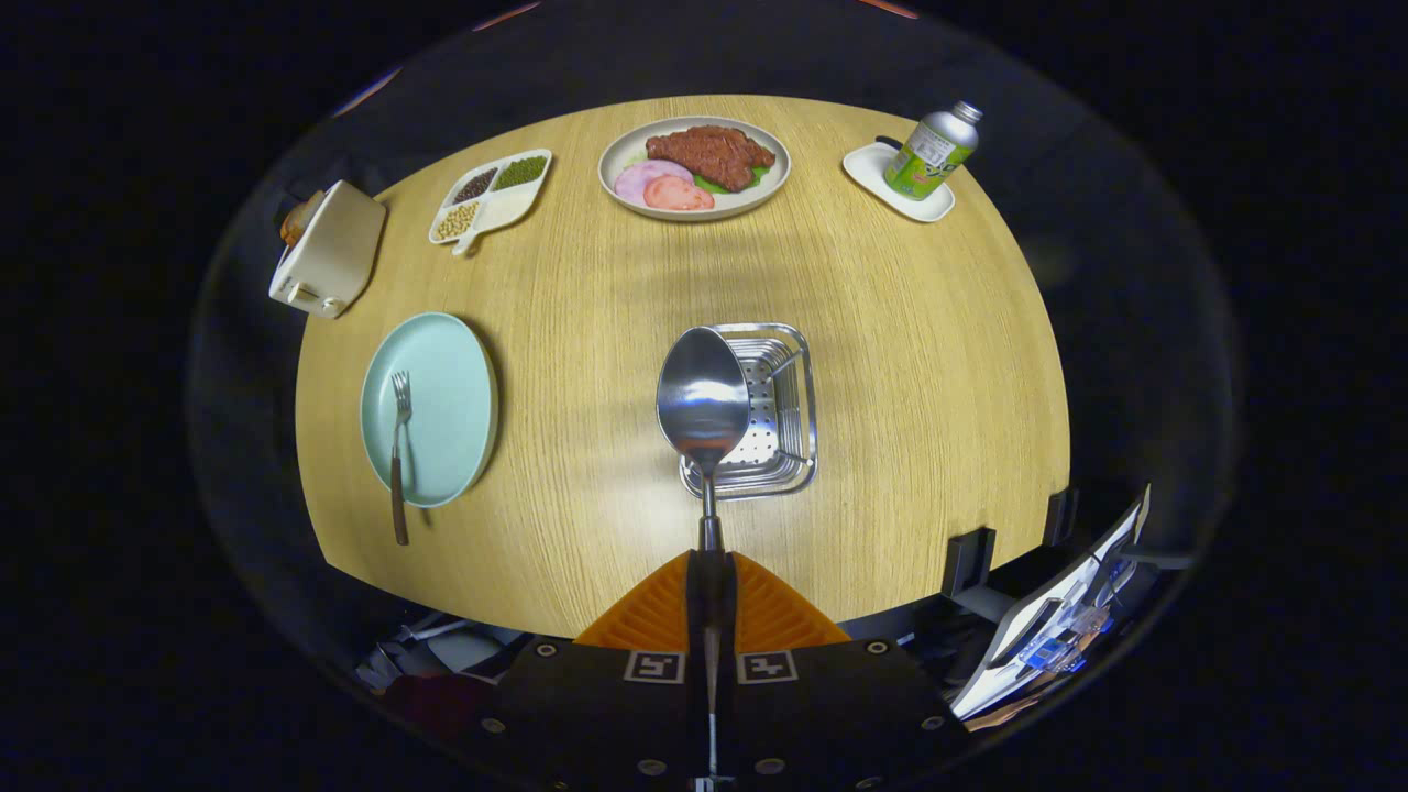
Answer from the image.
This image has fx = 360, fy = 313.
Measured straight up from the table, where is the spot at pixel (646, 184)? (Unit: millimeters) 20 mm
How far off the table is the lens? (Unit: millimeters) 288 mm
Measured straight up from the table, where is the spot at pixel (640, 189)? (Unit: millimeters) 19 mm
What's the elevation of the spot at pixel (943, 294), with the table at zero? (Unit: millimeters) 0 mm
